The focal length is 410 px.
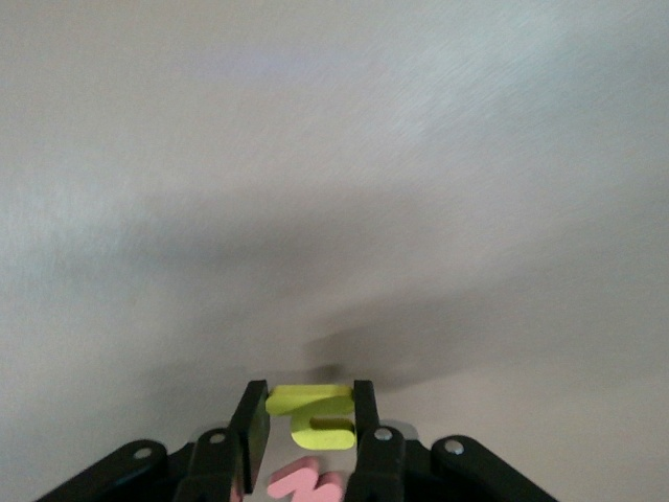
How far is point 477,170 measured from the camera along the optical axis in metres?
0.165

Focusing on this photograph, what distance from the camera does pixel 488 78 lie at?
158 mm

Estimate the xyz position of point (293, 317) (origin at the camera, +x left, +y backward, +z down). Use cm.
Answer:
(1.9, -18.0, 2.9)

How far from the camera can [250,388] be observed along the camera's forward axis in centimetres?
15.1

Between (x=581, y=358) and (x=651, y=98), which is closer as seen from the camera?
(x=651, y=98)

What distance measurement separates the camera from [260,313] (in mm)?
180

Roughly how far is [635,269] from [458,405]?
9.7cm

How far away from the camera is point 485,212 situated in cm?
16.9

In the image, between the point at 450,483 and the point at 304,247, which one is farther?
the point at 304,247

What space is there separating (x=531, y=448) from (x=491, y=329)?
0.212 feet

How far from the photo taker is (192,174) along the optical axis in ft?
0.552

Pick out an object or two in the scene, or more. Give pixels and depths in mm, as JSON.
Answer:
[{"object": "small yellow-green foam letter", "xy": [313, 416], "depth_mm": 151}, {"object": "pink foam letter", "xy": [304, 483], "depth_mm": 190}]

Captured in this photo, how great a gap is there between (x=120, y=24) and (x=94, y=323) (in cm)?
12.7

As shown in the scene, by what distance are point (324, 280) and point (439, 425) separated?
3.48 inches

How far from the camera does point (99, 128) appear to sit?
0.542 ft

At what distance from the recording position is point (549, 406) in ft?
0.610

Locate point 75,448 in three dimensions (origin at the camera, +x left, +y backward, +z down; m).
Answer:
(0.128, -0.197, 0.096)

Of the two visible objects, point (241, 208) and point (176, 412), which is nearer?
point (241, 208)
